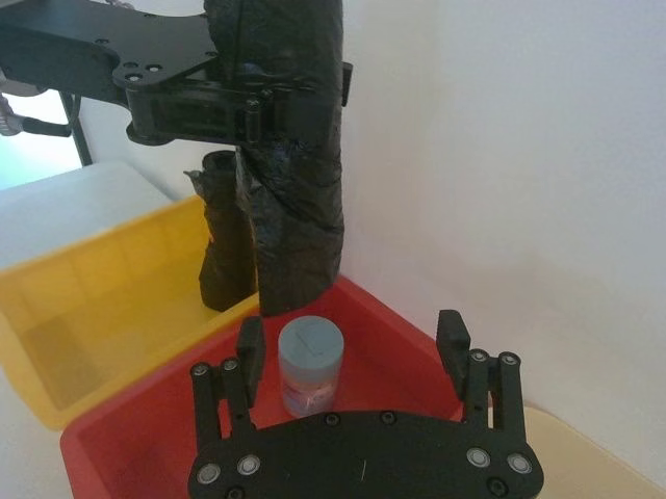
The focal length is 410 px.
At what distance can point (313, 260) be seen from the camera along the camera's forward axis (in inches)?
7.87

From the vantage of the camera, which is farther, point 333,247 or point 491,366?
point 333,247

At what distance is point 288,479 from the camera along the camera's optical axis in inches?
3.88

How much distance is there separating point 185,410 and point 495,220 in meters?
0.272

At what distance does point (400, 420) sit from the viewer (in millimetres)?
110

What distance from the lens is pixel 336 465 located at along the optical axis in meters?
0.101

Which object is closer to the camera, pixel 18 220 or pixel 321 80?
pixel 321 80

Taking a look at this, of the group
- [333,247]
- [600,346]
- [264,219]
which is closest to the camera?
[264,219]

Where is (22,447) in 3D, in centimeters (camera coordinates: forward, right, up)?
(31.2, -24.1, -15.3)

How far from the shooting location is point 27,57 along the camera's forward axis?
168 millimetres

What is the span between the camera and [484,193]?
0.826 ft

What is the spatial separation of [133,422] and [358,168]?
248mm

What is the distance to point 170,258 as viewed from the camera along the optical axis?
465mm

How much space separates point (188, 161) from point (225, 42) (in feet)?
1.334

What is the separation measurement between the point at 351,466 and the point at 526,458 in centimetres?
4.3

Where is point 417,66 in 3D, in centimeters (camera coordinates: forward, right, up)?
(25.0, 5.1, 11.3)

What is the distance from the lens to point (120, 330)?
39.5cm

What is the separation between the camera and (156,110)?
14.8 cm

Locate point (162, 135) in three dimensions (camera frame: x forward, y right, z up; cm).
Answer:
(15.5, -6.6, 4.4)

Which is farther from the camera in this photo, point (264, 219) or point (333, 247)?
point (333, 247)

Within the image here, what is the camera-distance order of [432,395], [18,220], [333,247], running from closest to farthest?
[333,247], [432,395], [18,220]

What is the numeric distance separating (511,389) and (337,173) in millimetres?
113

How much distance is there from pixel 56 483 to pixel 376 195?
318 millimetres
